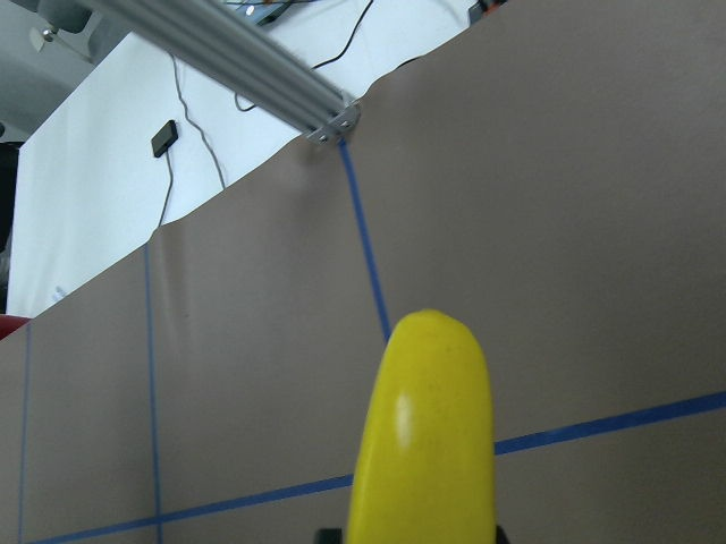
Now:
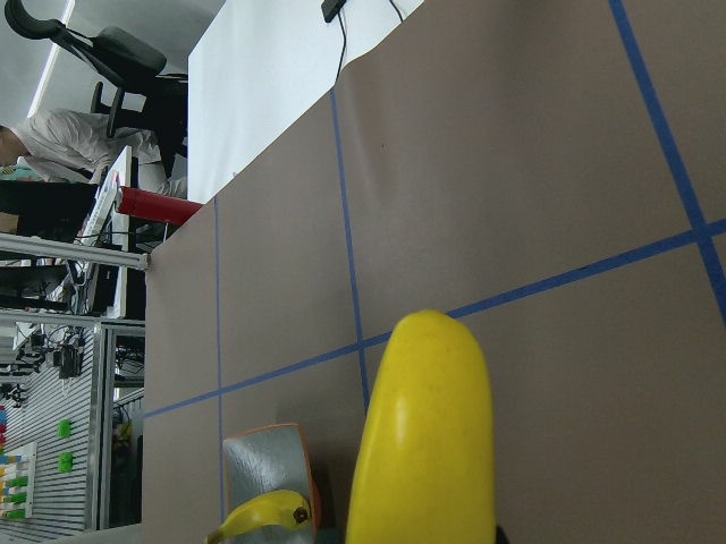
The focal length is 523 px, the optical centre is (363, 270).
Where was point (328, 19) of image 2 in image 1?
[157, 155]
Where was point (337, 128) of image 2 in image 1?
[149, 287]
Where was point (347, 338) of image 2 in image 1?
[147, 510]
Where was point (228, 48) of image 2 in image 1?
[61, 153]
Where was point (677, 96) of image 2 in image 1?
hidden
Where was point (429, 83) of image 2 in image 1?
[228, 267]
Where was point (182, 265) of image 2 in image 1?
out of view
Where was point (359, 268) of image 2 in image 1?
[161, 437]
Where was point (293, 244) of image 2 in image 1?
[102, 397]
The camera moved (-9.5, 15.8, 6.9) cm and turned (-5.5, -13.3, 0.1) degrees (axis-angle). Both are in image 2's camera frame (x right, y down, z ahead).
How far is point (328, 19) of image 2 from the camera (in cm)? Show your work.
Match in image 1: (157, 155)
Lens distortion: small
Without the rotation = (157, 155) rotated by (5.5, 13.3, -0.1) degrees = (284, 110)
Disparity in y = 110 - 19 = 91 px
Pixels from centre = 110 - 270 = -160 px
Depth = (focal length * move down - pixels from centre * move ahead) / disparity = (523 * 15.8 - (-160) * 6.9) / 91 = (8263.4 - (-1104)) / 91 = 9367.4 / 91 = 102.9 cm
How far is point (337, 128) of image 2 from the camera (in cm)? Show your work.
Match in image 1: (149, 287)
Lens distortion: small
Without the rotation = (149, 287) rotated by (5.5, 13.3, -0.1) degrees = (280, 237)
Disparity in y = 237 - 128 = 109 px
Pixels from centre = 237 - 270 = -33 px
Depth = (focal length * move down - pixels from centre * move ahead) / disparity = (523 * 15.8 - (-33) * 6.9) / 109 = (8263.4 - (-227.7)) / 109 = 8491.1 / 109 = 77.9 cm
